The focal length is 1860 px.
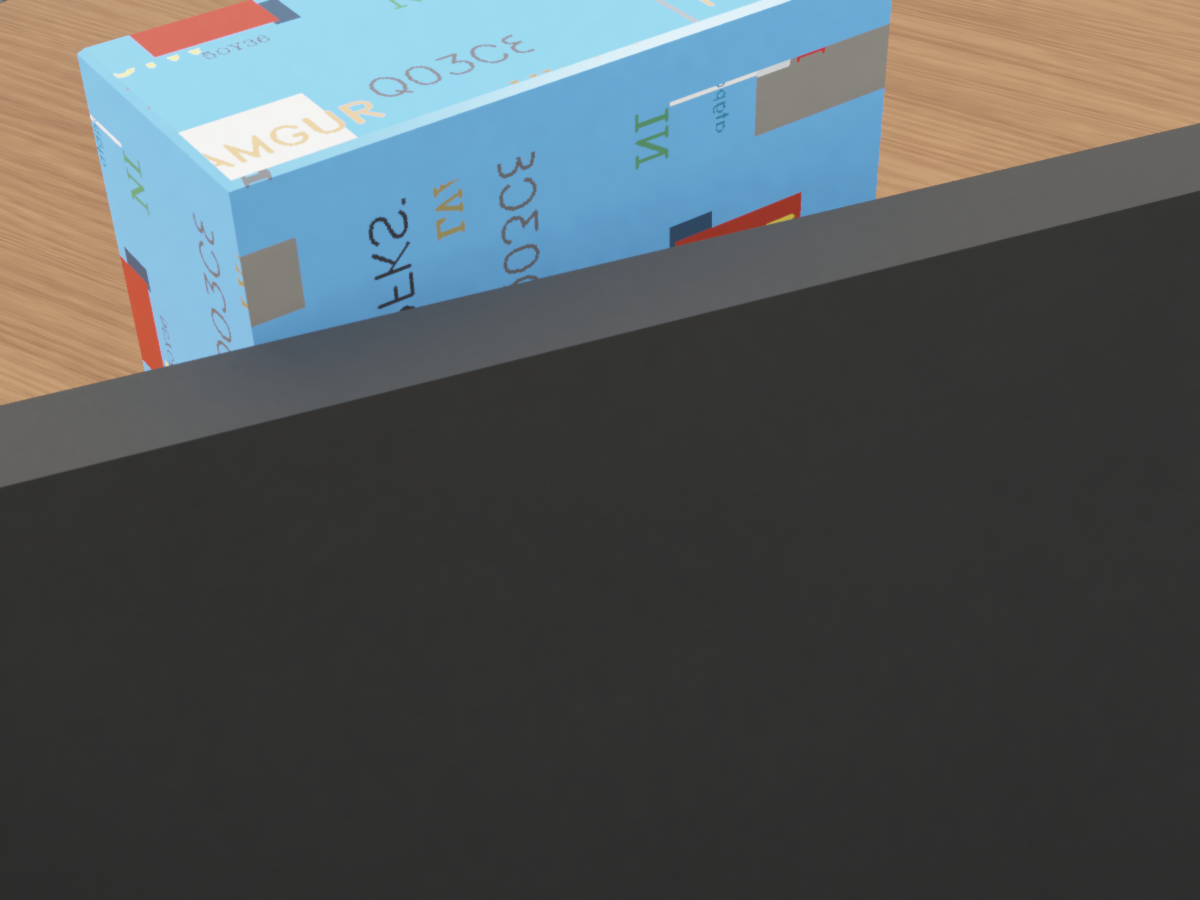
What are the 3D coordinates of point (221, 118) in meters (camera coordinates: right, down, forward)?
(-0.041, -0.036, 0.203)

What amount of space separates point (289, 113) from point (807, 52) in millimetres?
67

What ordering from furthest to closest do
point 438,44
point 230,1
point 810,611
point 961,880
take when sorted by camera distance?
point 230,1 → point 961,880 → point 810,611 → point 438,44

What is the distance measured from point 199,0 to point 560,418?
0.511 metres

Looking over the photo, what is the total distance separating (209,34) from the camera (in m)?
0.219

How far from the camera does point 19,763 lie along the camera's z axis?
201 mm

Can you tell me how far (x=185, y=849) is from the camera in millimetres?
218

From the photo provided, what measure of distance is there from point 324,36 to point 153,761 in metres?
0.086

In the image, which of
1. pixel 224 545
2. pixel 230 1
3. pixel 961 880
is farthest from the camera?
pixel 230 1

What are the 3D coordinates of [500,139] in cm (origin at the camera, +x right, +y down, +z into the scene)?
(-1.1, -3.5, 20.9)

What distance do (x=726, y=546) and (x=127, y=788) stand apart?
0.075 metres

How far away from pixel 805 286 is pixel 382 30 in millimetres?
59

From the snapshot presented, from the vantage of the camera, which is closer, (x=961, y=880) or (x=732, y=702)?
(x=732, y=702)

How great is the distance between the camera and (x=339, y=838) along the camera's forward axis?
0.227 metres

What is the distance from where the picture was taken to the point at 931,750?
26.4 centimetres

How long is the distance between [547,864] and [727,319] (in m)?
0.084

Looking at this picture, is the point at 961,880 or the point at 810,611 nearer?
the point at 810,611

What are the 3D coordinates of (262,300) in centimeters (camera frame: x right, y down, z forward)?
(-3.7, -1.6, 20.1)

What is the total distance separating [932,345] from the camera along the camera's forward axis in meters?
0.217

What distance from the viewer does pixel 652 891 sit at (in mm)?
258

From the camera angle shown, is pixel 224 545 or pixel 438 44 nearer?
pixel 224 545

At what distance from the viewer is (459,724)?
22.4 centimetres

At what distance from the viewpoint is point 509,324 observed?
0.656 ft
